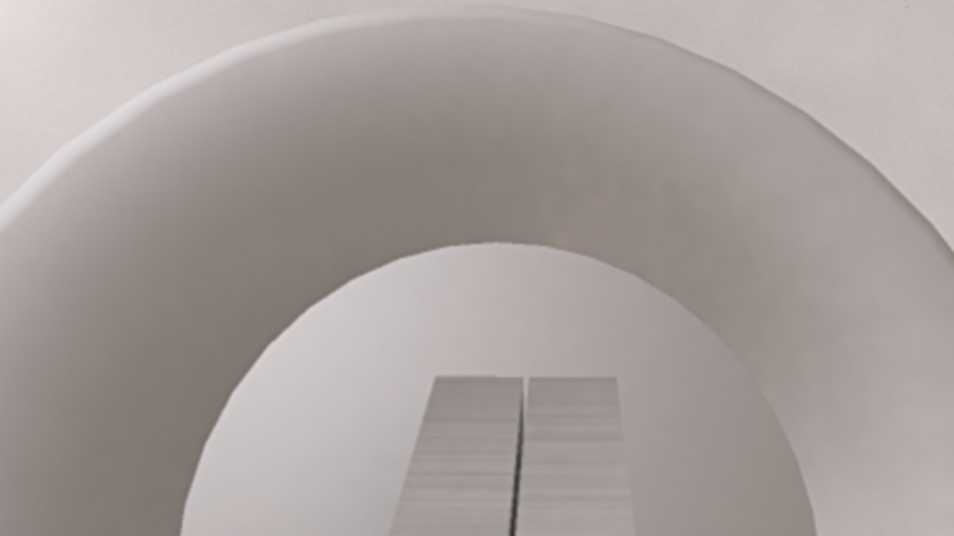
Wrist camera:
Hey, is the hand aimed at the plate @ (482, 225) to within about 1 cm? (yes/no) No.
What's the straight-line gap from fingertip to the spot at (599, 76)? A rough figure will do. 6 cm away.
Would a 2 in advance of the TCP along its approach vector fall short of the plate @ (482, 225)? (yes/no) No.
